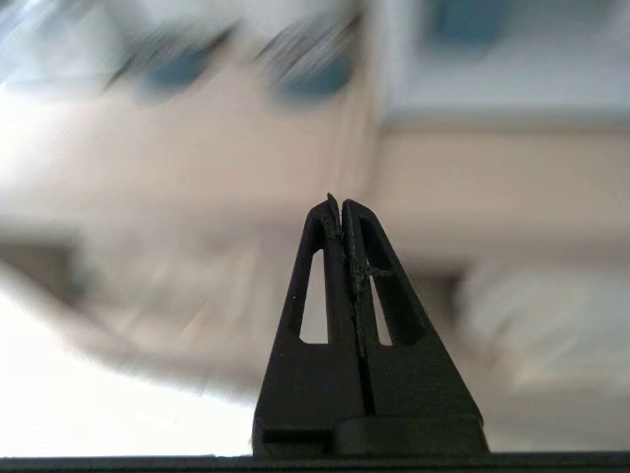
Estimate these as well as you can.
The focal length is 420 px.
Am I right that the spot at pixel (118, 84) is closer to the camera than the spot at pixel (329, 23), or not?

no

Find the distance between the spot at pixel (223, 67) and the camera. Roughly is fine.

roughly 0.72 m

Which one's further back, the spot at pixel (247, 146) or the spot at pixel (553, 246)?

the spot at pixel (247, 146)

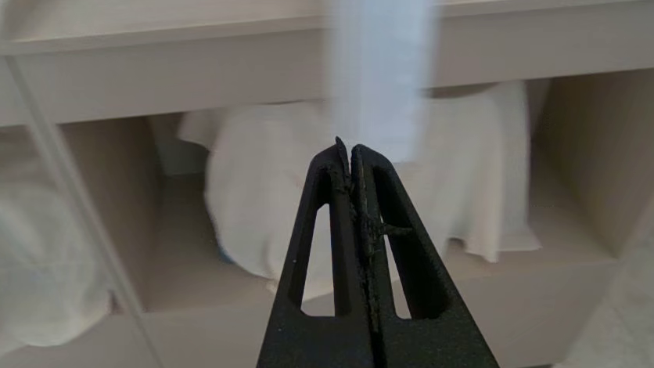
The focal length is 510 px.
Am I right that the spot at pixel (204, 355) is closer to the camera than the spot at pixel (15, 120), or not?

no

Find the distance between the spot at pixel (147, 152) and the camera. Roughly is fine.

roughly 0.94 m

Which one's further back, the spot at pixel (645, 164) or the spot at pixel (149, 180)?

the spot at pixel (149, 180)

